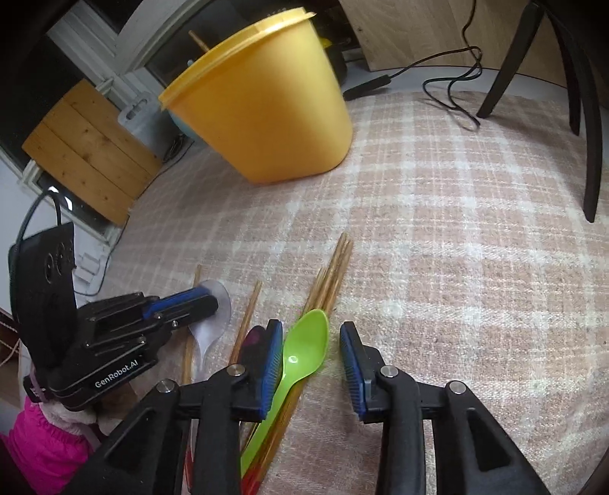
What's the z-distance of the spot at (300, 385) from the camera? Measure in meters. I'd say 0.128 meters.
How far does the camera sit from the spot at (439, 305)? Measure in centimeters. Its depth is about 11.5 centimeters.
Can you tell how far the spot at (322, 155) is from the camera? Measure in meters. Close to 0.188 meters.
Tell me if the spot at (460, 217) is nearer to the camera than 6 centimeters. no
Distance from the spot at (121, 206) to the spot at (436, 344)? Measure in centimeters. I'd say 73.0 centimeters.
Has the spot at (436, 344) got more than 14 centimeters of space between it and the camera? no
